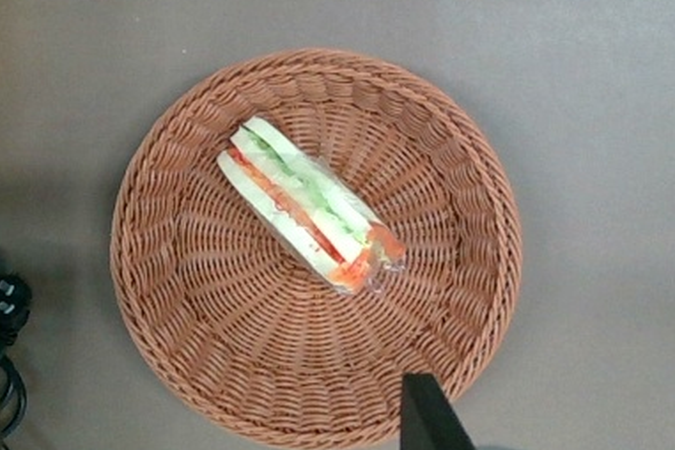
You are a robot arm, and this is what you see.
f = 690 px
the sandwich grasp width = 52 millimetres
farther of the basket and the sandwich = the basket
